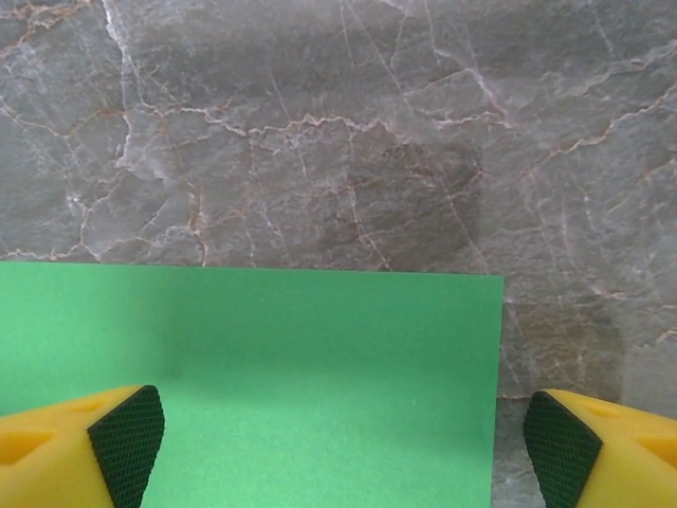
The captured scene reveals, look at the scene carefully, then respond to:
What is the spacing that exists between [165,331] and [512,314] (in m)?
0.08

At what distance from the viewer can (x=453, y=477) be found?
98 millimetres

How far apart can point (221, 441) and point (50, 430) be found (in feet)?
0.15

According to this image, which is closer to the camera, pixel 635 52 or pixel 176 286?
pixel 635 52

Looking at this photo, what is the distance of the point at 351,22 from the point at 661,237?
79 millimetres

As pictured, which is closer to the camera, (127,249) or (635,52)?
(635,52)

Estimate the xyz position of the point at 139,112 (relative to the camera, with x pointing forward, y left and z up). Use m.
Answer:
(0.098, 0.049, 0.033)

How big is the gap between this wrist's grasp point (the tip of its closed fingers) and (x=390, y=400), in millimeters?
12

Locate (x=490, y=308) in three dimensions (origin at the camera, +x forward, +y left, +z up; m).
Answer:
(0.092, -0.033, -0.013)

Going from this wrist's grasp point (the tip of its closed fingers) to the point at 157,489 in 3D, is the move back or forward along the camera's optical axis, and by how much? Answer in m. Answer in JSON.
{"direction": "forward", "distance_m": 0.019}

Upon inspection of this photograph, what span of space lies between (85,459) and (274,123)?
0.07 m

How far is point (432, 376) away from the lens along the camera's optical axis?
9.5 cm

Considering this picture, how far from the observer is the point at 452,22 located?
0.09 metres

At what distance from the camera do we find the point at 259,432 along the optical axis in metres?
0.10

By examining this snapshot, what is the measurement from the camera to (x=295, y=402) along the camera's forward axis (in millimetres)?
102

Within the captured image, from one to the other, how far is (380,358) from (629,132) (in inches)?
2.79

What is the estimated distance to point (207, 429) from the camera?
107 mm

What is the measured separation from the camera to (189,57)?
9.5 cm

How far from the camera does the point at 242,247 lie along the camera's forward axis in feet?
0.32

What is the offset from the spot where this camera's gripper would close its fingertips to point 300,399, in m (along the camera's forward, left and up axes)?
(0.008, 0.011, -0.001)

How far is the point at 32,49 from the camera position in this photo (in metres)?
0.10

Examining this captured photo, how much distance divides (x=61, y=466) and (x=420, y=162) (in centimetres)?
8.4

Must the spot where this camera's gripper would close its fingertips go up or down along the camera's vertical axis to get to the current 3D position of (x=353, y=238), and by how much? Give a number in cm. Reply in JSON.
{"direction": "up", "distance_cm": 3.8}

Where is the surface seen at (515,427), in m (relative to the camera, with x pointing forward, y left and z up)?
(0.094, -0.040, -0.040)
